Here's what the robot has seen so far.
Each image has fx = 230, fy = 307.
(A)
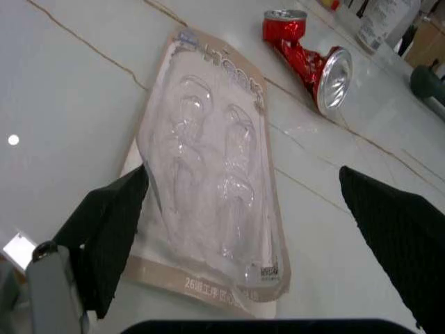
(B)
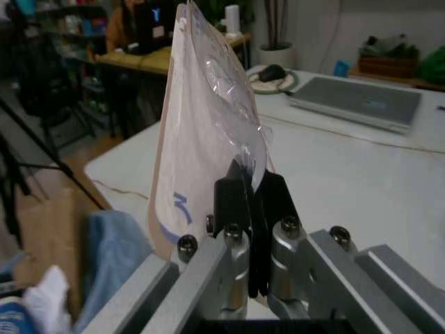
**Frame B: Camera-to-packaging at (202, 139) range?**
145 mm

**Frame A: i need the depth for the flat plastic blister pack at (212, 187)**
150 mm

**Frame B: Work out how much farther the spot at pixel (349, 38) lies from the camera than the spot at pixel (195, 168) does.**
1975 mm

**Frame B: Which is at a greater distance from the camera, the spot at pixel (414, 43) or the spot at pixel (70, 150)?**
the spot at pixel (70, 150)

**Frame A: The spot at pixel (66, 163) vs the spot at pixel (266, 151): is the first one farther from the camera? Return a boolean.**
false

